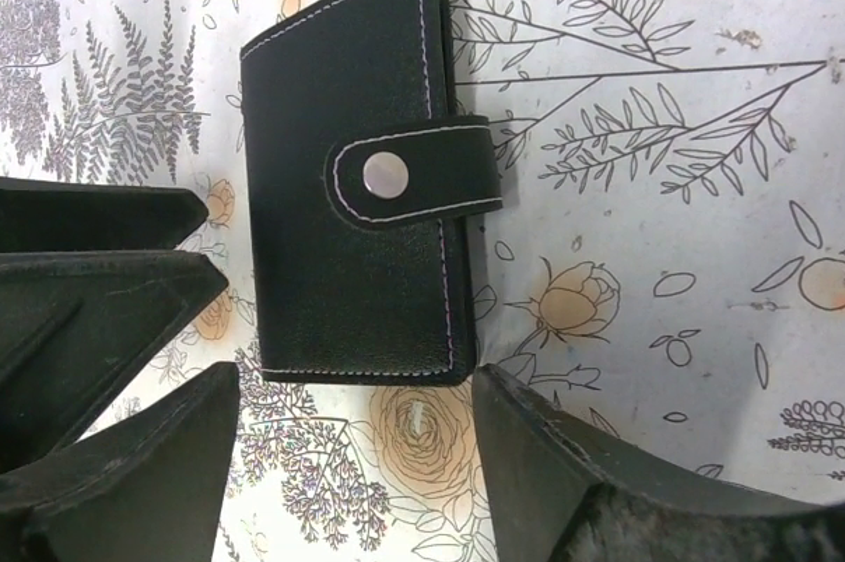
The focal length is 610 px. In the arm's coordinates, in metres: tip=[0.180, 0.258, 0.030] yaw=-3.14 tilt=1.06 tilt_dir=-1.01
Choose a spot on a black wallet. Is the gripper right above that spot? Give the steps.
Black wallet: at (371, 168)
Spot straight below the gripper: (377, 374)
Error right in the image ≈ 0.020 m
Error up in the image ≈ 0.047 m
Image right, in the arm's axes = (cos(yaw), sin(yaw)) = (cos(-3.14), sin(-3.14)) = (-1.000, -0.002)
Image up, in the arm's axes = (-sin(yaw), cos(yaw)) = (0.002, -1.000)
Move = error right × image right + error up × image up = 0.020 × (-1.000, -0.002) + 0.047 × (0.002, -1.000) = (-0.020, -0.047) m
Target = tip + move = (0.180, 0.258) + (-0.020, -0.047) = (0.160, 0.211) m
Length of the move = √((-0.020)² + (-0.047)²) = 0.051 m
Lined up (within 0.02 m)? 0.051 ≥ 0.02, so no
